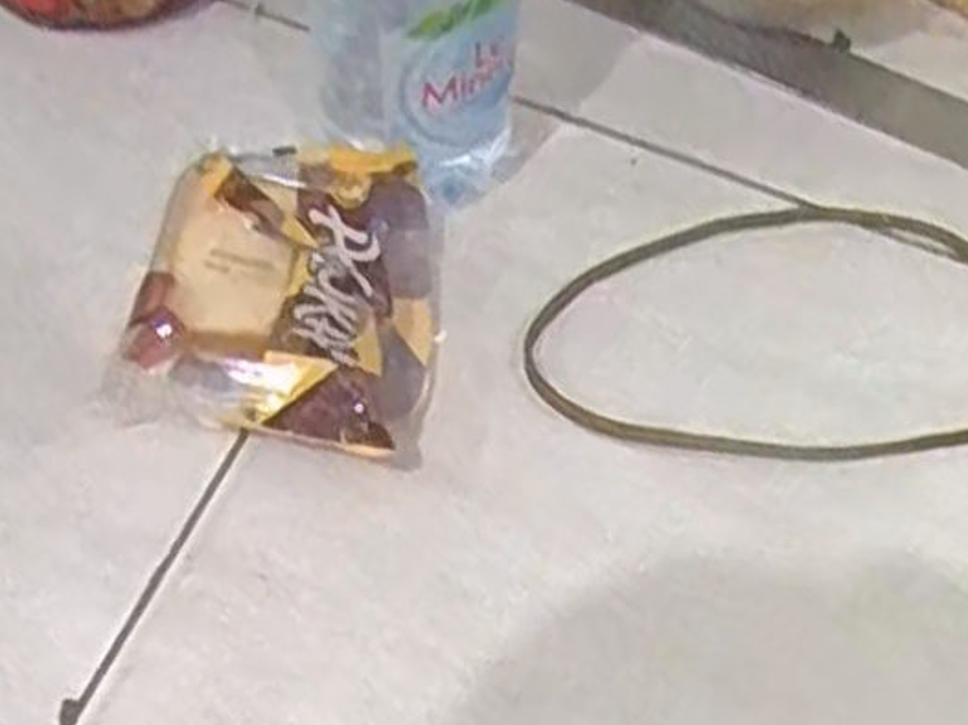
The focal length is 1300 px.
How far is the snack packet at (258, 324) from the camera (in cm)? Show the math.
Opposite edges: (120, 337), (440, 335)
True size: about 13.4 cm
Size in the image = sqrt((440 - 120)^2 + (337 - 335)^2) = 320 px
Distance from the camera = focal length * true size / size in the image = 1300 * 13.4 / 320 = 54.4 cm
